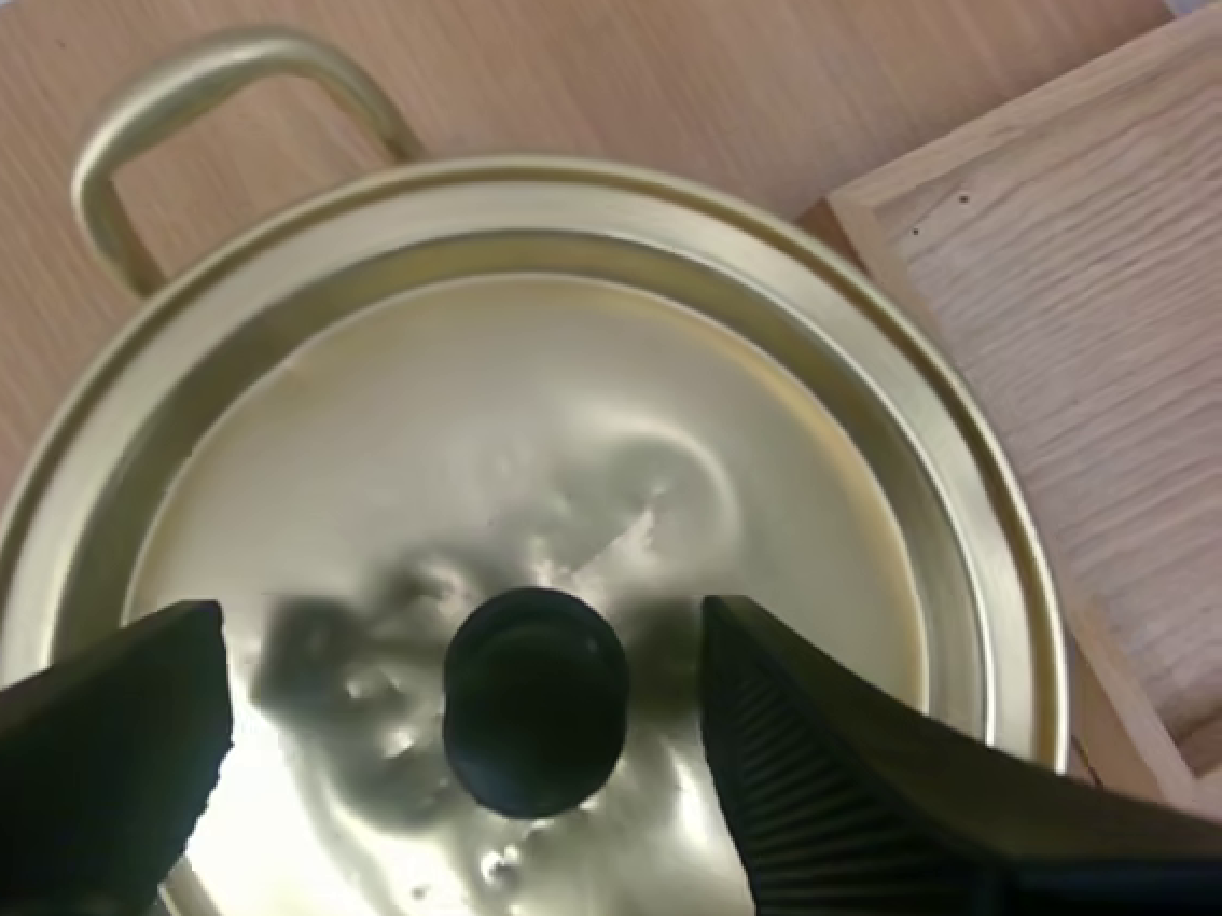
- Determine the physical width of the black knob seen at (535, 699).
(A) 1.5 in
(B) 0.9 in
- (B)
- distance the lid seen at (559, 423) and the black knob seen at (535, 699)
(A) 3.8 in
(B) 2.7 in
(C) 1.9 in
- (C)
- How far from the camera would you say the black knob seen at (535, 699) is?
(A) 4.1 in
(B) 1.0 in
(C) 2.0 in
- (A)
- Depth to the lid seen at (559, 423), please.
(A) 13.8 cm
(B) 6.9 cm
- (A)
